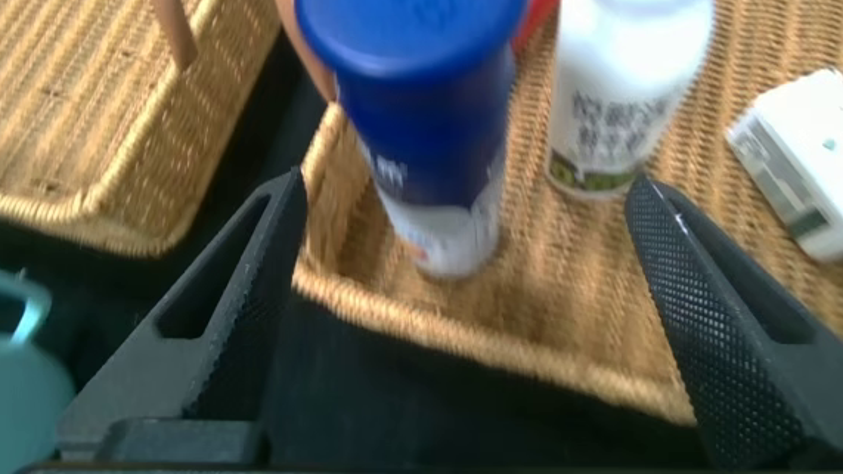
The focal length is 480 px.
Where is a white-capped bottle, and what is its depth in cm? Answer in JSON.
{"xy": [625, 77], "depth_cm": 16.3}
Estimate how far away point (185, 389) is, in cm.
7.0
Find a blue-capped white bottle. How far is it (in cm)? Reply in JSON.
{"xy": [402, 77], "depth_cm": 9.6}
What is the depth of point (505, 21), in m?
0.10
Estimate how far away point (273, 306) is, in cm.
10.0
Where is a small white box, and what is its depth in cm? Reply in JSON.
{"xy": [823, 164], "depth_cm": 21.9}
